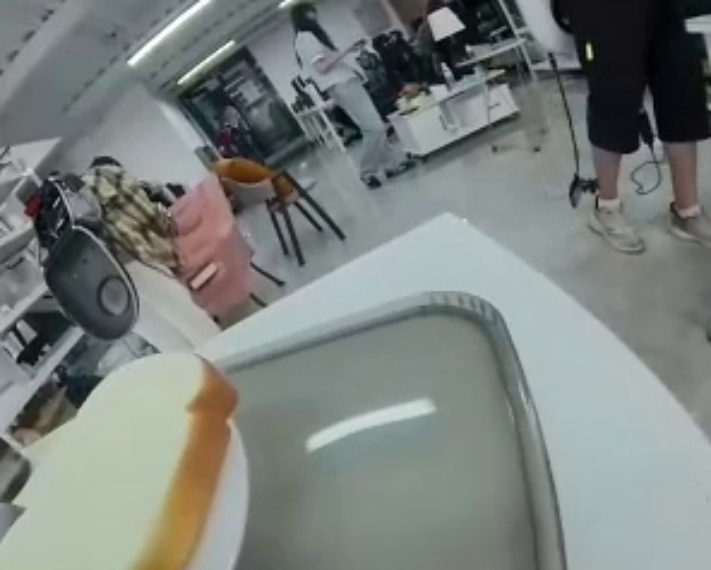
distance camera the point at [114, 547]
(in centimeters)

7.3 cm.

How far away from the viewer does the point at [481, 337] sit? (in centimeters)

20.5 cm.

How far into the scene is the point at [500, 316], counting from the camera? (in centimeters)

20.8 cm.

